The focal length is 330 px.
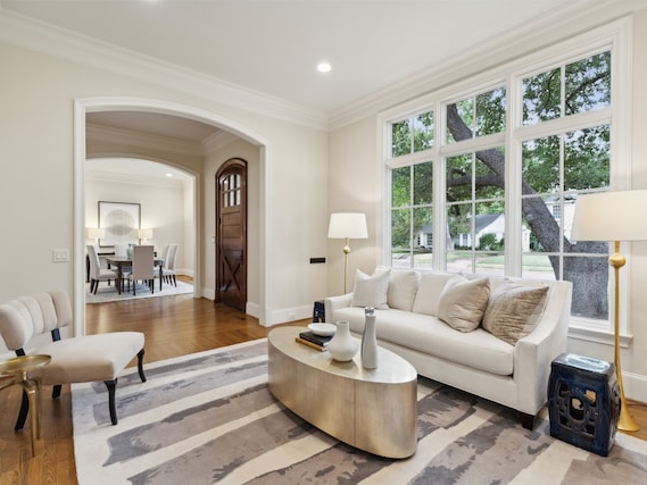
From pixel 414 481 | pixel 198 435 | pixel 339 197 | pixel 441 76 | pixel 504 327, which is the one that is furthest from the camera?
pixel 339 197

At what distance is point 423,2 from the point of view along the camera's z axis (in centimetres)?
266

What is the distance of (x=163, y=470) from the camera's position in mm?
1675

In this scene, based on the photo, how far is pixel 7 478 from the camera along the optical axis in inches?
64.1

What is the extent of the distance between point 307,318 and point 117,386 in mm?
2659

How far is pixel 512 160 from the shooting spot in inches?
124

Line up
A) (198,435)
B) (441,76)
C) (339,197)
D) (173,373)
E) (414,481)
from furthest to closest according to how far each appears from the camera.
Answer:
(339,197) > (441,76) > (173,373) > (198,435) > (414,481)

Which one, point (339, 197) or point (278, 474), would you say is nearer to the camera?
point (278, 474)

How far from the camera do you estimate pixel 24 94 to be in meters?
2.92

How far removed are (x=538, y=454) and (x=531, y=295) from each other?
992mm

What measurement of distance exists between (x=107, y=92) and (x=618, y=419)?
15.9ft

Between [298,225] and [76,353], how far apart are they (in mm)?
3139

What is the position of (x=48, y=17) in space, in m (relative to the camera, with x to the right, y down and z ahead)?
(-2.35, -1.93, 2.83)

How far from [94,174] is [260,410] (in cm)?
905

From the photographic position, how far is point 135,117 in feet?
16.3

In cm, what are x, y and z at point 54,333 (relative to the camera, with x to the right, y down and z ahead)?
(-204, 69, 250)

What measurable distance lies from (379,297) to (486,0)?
269 cm

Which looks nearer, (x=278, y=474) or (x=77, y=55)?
(x=278, y=474)

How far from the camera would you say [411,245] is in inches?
162

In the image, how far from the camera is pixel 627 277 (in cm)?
247

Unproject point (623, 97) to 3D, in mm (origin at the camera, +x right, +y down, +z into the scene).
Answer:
(2239, -1086, 2492)

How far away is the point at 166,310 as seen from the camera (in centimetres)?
541
